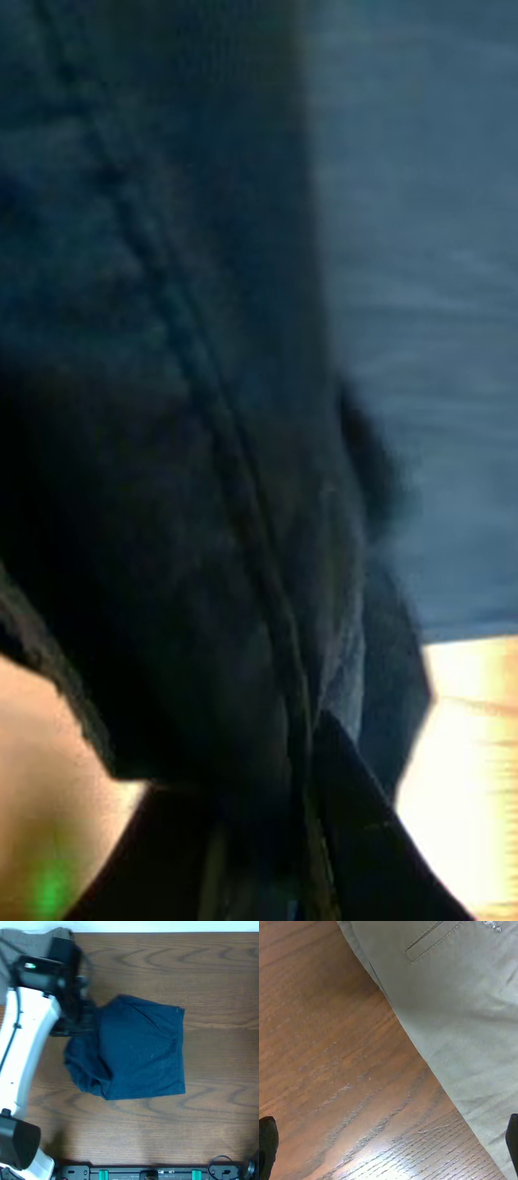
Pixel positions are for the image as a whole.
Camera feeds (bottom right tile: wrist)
(1) How much more forward travel do the fingers need to be level with the pocket slit seen at column 428, row 938?
[A] 13.8 cm
[B] 3.1 cm
[C] 6.6 cm
[D] 28.9 cm
Solution: [A]
(2) Tell me whether the pocket slit seen at column 428, row 938 is left or right of the end effector.
[A] right
[B] left
Solution: [A]
(3) In the wrist-mounted camera's picture, how far above or below the tool's aim does the pocket slit seen at column 428, row 938 appear?
[A] up: 7.5 cm
[B] down: 7.5 cm
Solution: [A]
